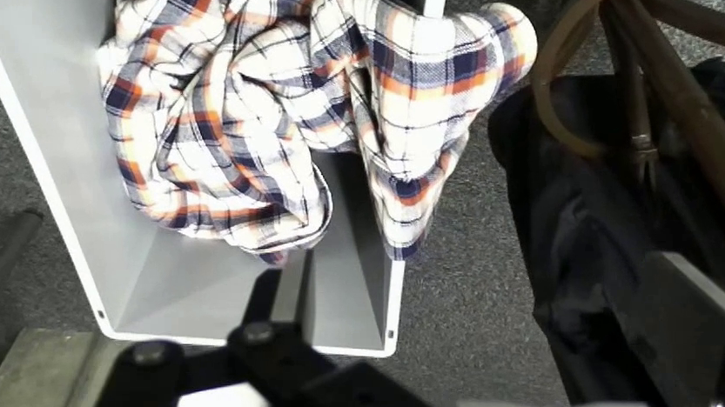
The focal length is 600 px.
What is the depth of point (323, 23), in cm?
60.2
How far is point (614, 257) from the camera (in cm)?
60.6
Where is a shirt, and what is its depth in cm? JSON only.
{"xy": [294, 67], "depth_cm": 62.2}
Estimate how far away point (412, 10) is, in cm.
49.0
